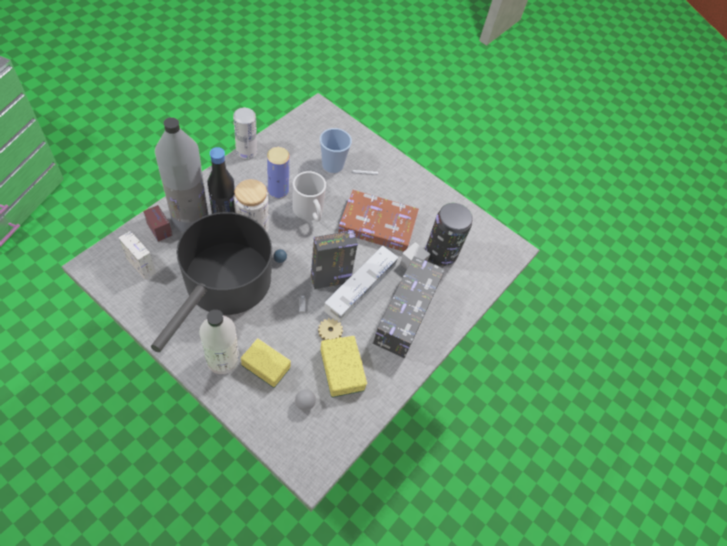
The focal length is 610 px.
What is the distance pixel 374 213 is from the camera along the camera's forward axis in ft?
4.932

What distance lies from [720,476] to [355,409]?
140.6 centimetres

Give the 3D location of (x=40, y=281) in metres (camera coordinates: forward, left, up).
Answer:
(2.040, 1.083, -0.029)

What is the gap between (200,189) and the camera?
1.354m

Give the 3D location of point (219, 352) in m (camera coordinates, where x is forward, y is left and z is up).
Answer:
(1.180, 0.279, -0.154)

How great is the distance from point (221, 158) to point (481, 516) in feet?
4.172

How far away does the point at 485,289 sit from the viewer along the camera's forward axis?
1.459m

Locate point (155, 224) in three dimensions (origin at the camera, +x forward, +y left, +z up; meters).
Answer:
(1.385, 0.473, 0.111)

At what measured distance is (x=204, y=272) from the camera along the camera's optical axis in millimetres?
1389

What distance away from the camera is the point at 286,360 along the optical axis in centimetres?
126.1

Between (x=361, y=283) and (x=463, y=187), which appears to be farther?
(x=463, y=187)

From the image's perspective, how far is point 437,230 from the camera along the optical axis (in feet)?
4.555

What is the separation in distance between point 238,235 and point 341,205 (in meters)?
0.281

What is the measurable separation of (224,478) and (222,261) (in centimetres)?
72.8

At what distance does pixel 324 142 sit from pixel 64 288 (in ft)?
3.570

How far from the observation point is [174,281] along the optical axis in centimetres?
137.2

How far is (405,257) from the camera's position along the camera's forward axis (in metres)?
1.433

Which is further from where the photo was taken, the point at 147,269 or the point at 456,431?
the point at 456,431

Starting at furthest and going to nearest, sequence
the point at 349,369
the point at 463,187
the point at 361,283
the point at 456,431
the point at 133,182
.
1. the point at 463,187
2. the point at 133,182
3. the point at 456,431
4. the point at 361,283
5. the point at 349,369

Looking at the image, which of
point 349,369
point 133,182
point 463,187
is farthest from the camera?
point 463,187

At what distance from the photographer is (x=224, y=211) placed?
140.7 cm

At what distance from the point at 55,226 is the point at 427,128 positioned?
1525mm
